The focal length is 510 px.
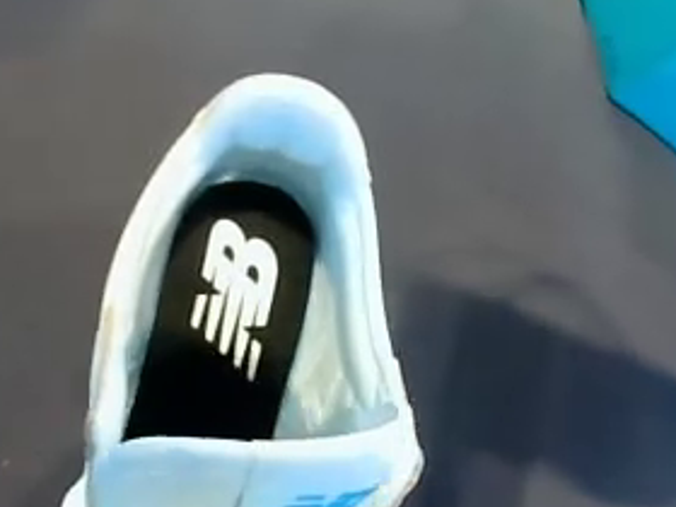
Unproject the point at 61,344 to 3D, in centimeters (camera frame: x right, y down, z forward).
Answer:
(-12.5, 3.8, 20.5)

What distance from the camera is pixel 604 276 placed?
331mm

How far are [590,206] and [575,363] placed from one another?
0.385 feet

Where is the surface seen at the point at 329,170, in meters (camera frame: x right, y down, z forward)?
(-0.002, -0.024, 0.149)

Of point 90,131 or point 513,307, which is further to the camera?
point 513,307

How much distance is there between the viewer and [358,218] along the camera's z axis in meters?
0.15

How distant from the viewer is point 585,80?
0.40 meters

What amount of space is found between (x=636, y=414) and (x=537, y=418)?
106 mm

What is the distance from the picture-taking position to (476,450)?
0.849 ft

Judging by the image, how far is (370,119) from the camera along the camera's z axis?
0.30 meters

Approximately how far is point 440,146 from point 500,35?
0.485ft

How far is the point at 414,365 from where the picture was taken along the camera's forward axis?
0.26 metres

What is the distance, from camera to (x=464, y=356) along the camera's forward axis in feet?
0.89

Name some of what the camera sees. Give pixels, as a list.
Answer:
- tongue (228, 500)

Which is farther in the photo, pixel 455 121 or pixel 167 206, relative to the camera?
pixel 455 121

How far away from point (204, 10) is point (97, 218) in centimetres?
15.4

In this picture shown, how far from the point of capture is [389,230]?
0.910 feet

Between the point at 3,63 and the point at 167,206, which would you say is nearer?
the point at 167,206
